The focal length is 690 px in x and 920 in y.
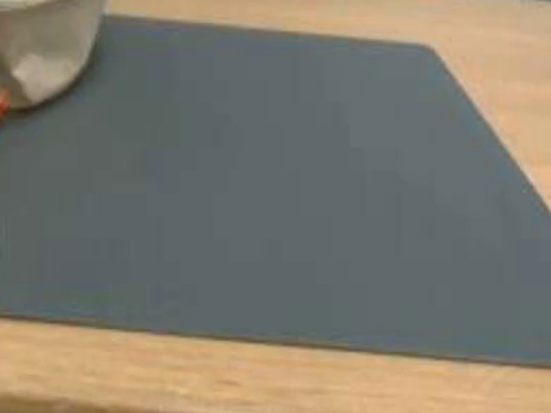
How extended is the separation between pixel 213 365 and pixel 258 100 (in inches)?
9.43

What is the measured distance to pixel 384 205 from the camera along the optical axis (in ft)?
1.18

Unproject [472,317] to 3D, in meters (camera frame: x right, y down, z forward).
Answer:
(0.079, 0.034, 0.288)

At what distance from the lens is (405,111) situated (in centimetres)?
47.4

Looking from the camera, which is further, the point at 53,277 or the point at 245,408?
the point at 53,277

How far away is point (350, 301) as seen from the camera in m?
0.29

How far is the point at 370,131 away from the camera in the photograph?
44.1 cm

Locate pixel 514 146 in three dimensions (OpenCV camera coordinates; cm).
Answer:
(14.6, -2.7, 43.7)

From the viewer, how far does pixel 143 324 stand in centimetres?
26.4

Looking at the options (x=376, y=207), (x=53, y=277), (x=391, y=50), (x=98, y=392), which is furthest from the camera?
(x=391, y=50)

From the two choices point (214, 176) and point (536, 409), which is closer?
point (536, 409)

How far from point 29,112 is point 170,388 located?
0.23m

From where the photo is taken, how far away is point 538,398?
0.25 m

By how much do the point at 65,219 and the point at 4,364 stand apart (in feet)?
0.30

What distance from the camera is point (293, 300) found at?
0.29m

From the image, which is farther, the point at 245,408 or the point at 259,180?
the point at 259,180

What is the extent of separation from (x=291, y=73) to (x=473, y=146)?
14.7 centimetres

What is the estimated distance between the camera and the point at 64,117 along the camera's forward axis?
41.6cm

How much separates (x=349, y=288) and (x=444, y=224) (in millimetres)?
75

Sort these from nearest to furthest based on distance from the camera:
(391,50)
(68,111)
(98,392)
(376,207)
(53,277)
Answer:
(98,392) → (53,277) → (376,207) → (68,111) → (391,50)

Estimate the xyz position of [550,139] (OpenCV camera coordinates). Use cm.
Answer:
(17.3, -3.1, 45.0)

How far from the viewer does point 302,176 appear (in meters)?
0.38

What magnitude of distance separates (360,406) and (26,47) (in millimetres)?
261
